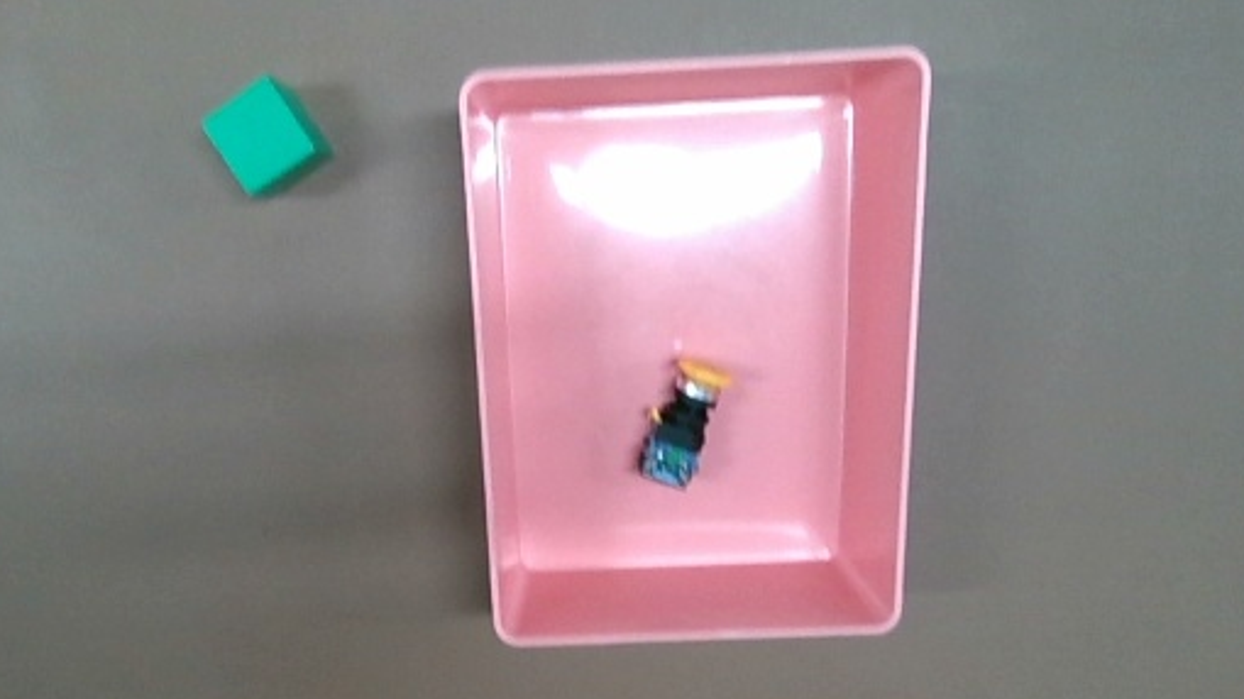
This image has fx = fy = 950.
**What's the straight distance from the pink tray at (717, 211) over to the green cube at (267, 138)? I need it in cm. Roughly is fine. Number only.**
27

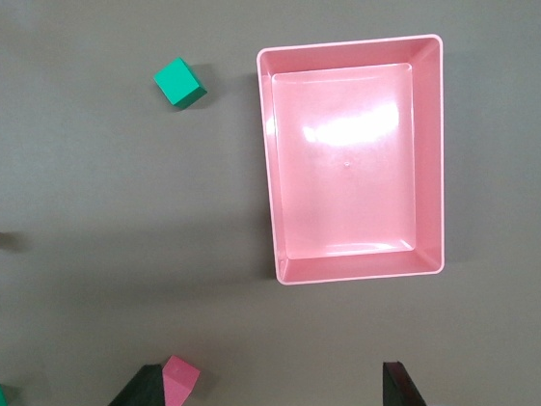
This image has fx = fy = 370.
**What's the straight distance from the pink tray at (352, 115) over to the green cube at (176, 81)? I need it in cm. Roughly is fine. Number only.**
27

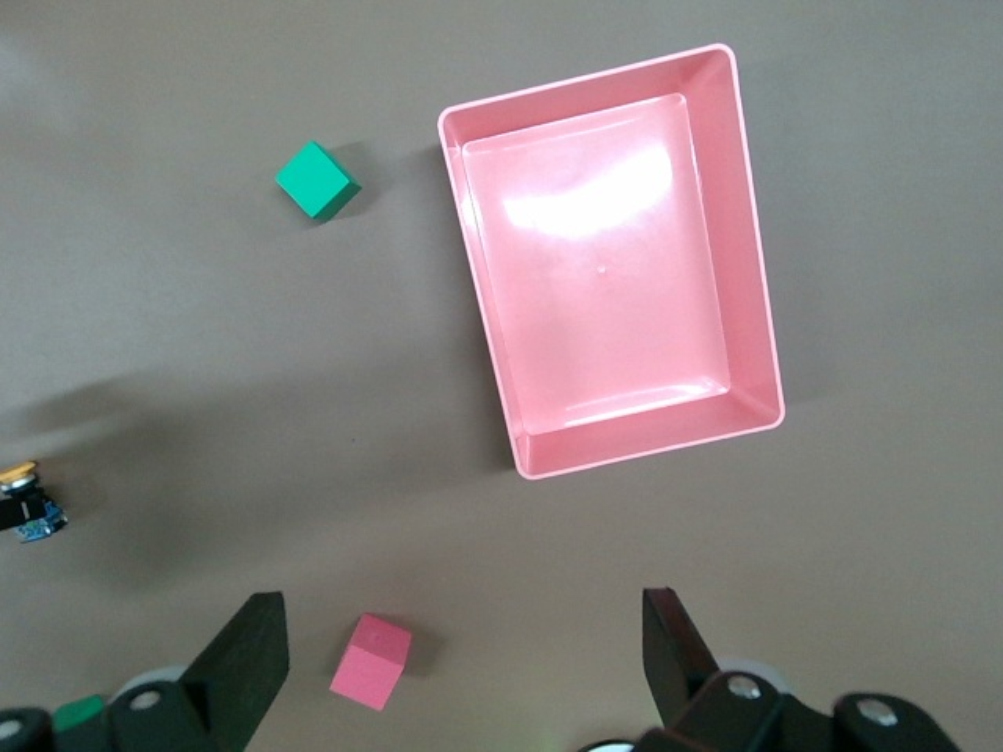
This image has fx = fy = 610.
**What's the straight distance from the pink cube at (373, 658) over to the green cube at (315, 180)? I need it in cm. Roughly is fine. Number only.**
47

